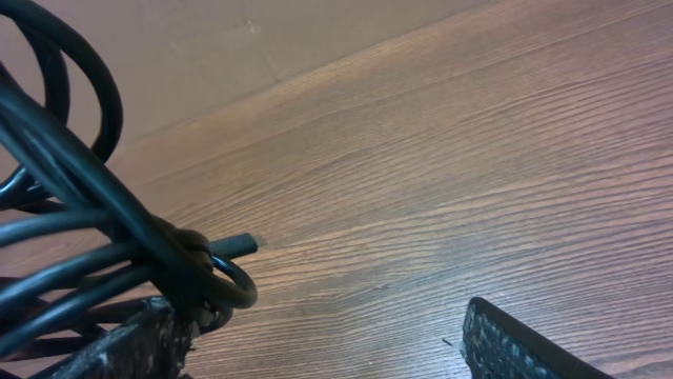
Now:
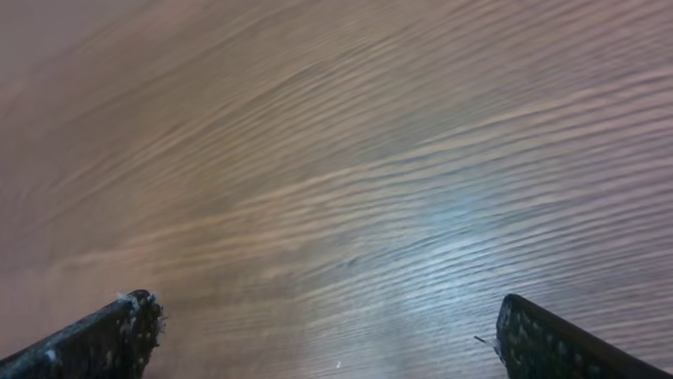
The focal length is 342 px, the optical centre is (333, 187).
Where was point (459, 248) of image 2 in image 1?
[464, 278]
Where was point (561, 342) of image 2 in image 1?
on the gripper
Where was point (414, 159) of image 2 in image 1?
[433, 216]
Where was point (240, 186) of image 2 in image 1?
[298, 230]
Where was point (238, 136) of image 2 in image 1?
[298, 195]
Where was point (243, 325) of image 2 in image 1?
[294, 333]
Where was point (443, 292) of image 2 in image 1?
[453, 309]
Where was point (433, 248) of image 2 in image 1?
[446, 278]
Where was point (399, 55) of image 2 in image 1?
[423, 146]
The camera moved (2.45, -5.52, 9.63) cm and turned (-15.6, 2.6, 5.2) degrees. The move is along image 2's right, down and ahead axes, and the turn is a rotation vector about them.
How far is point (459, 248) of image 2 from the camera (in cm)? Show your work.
In image 1: (464, 278)
Lens distortion: small
Corrected for the turn = (464, 278) rotated by (15.6, -2.6, -5.2) degrees = (446, 171)
Disparity in y = 171 - 248 = -77 px
Pixels from centre = 171 - 187 = -16 px
Depth = (focal length * move down - pixels from centre * move ahead) / disparity = (342 * (-5.52) - (-16) * 9.63) / (-77) = (-1887.84 - (-154.08)) / (-77) = -1733.76 / (-77) = 22.5 cm
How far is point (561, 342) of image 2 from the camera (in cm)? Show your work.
In image 1: it moves with the camera, so can't triangulate
Depth by eye ≈ 7.2 cm
